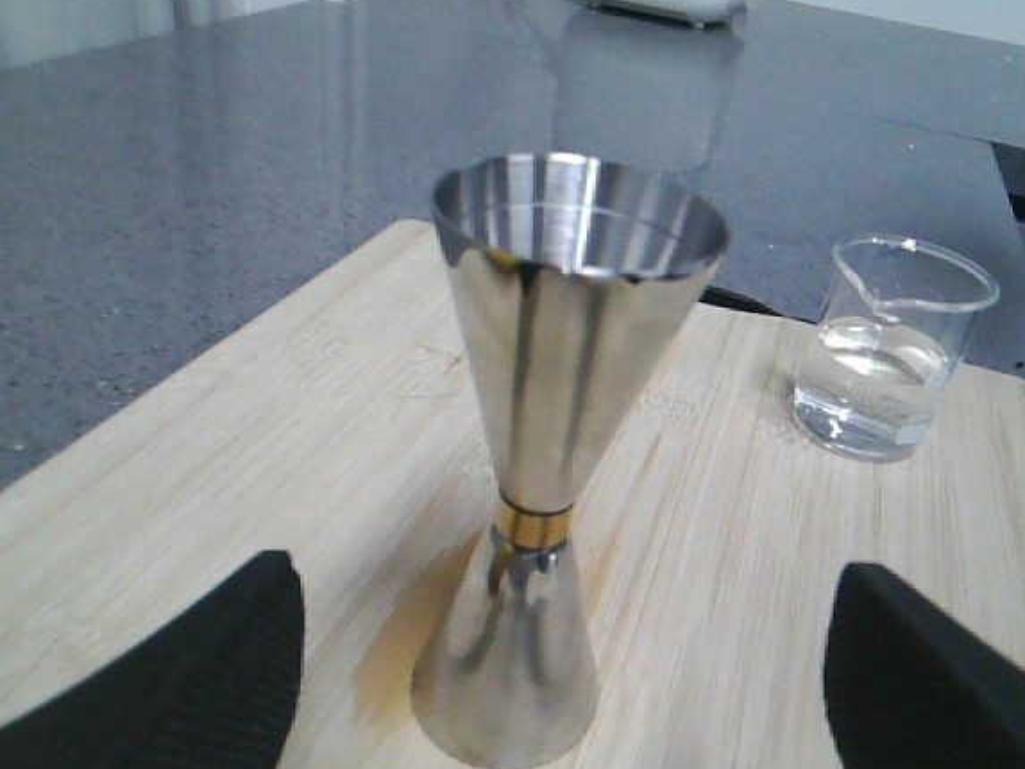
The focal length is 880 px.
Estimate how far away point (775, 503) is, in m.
0.265
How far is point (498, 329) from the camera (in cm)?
13.0
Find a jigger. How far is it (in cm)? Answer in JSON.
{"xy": [610, 281], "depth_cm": 11.8}
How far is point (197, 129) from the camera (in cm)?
51.1
